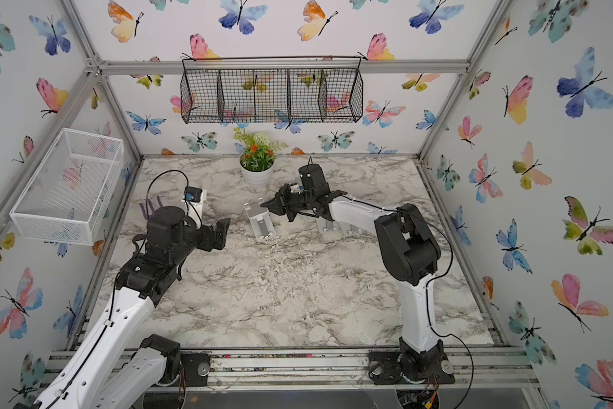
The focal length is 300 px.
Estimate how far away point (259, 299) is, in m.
0.872
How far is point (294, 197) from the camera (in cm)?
86.4
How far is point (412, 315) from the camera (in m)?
0.616
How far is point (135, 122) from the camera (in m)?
1.138
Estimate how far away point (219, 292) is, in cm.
88.5
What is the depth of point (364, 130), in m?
1.175
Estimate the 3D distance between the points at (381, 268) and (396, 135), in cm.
54.8
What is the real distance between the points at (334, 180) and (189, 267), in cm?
61.8
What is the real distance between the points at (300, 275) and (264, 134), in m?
0.492
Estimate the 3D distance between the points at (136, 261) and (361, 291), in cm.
64.6
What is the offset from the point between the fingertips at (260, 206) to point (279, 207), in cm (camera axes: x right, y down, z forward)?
5.6, 0.0, -6.1
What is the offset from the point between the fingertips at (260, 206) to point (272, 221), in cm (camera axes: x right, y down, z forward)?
4.0, 6.0, 10.3
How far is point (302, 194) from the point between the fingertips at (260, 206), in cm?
14.7
